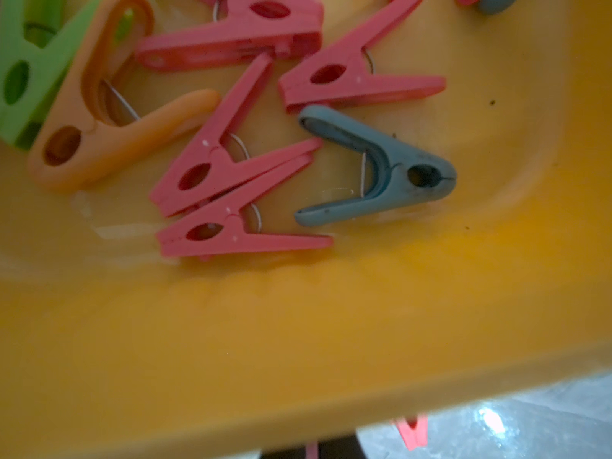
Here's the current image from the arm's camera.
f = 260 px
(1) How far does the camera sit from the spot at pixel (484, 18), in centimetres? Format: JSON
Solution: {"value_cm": 8.9}
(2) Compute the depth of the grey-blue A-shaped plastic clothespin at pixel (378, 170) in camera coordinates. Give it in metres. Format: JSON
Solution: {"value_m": 0.088}
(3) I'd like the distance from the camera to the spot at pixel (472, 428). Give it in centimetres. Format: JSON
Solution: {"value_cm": 11.4}
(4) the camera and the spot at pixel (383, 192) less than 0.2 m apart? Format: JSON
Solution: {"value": true}
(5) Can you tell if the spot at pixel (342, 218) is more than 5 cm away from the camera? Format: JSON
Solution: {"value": true}
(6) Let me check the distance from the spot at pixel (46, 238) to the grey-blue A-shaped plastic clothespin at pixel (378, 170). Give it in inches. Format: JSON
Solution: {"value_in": 4.3}
